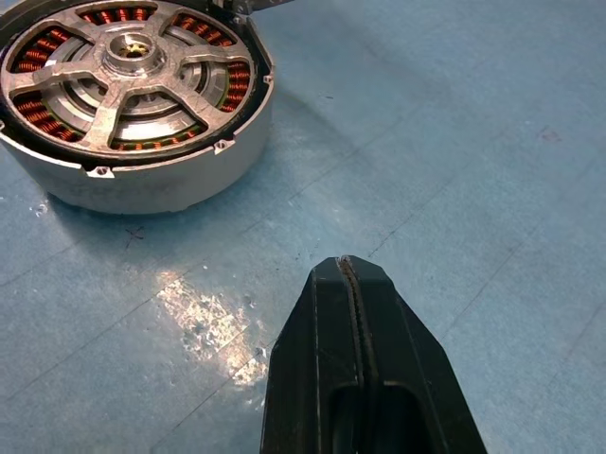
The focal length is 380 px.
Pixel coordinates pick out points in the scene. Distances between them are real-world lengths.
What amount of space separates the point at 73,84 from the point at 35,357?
93mm

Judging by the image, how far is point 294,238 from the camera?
0.15m

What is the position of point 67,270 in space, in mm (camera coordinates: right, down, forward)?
(-82, 15, 131)

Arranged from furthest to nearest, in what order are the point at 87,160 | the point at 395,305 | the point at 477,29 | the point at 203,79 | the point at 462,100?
the point at 477,29 > the point at 462,100 > the point at 203,79 > the point at 87,160 > the point at 395,305

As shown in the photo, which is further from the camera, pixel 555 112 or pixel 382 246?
pixel 555 112

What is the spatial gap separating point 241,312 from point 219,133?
63mm

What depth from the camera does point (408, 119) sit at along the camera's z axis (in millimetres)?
197

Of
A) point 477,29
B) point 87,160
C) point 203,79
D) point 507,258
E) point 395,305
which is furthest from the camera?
point 477,29

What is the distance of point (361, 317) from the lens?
0.227 feet

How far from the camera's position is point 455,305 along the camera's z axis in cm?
15.0

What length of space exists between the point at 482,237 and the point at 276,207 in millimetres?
95

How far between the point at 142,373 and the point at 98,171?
0.07 metres

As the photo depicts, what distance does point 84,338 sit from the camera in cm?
12.2

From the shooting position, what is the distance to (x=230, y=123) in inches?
5.17

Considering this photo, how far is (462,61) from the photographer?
9.13 inches

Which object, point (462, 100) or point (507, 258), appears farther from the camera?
point (462, 100)

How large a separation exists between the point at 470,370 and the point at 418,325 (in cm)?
8.7

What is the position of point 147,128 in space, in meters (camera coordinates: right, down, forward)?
(-0.052, -0.034, 0.128)

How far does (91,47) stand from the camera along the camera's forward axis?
13.6cm

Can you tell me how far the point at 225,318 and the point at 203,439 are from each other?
0.04m

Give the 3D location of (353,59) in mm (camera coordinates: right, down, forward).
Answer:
(32, -97, 214)

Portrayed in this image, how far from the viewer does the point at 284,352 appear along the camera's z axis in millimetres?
68

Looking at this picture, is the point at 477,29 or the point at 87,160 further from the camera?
the point at 477,29
